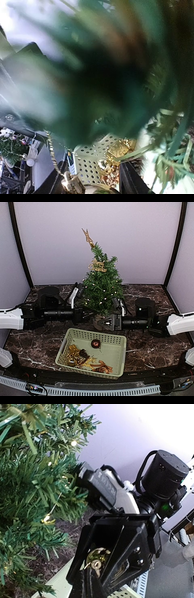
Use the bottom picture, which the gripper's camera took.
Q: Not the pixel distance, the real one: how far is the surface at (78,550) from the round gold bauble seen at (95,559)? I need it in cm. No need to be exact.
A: My estimate is 3 cm.
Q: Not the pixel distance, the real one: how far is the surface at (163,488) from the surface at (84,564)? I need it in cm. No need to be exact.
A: My estimate is 15 cm.
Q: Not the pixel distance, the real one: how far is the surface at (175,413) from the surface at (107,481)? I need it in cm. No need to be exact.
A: My estimate is 60 cm.
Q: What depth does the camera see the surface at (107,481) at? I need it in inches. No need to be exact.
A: 6 in, roughly.
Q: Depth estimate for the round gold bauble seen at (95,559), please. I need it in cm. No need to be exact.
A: Close to 14 cm.
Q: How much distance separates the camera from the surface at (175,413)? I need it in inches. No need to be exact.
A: Roughly 18 in.
